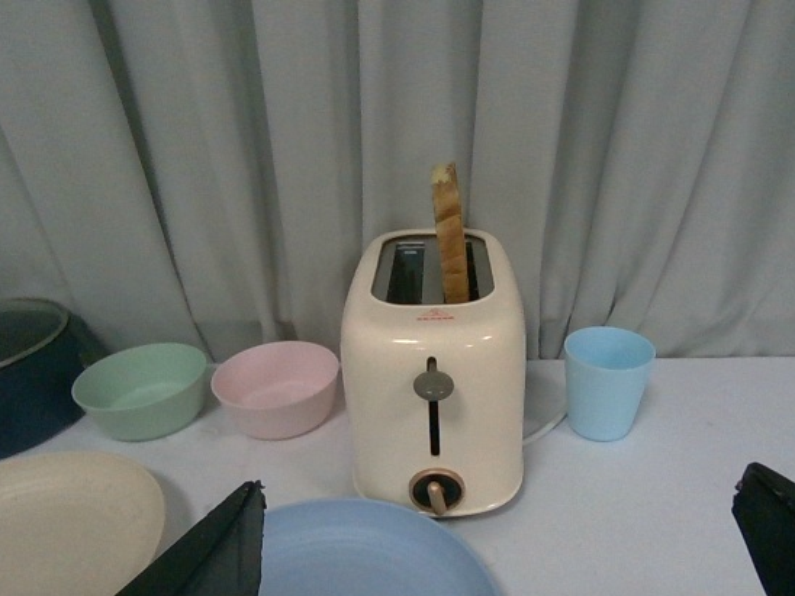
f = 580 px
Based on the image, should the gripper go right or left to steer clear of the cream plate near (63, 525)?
Right
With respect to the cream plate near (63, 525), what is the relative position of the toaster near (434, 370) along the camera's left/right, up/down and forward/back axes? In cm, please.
27.9 cm right, 11.9 cm up, 7.3 cm back
